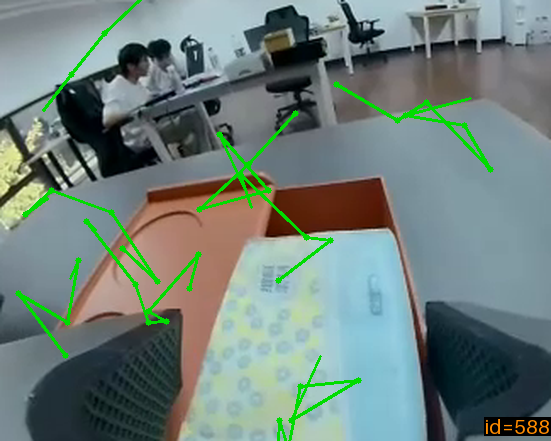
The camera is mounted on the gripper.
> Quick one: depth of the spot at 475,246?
0.191 m
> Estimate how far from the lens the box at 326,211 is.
0.220 m
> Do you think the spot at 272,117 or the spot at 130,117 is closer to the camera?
The spot at 130,117
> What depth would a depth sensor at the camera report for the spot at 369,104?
2.345 m
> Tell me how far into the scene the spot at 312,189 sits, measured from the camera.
0.211 m
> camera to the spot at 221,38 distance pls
3.832 m
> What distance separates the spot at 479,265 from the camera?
0.179 m
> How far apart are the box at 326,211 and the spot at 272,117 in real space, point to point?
2.800 m
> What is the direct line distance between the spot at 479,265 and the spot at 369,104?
2.614 m
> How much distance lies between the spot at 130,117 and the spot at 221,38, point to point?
3.460 m
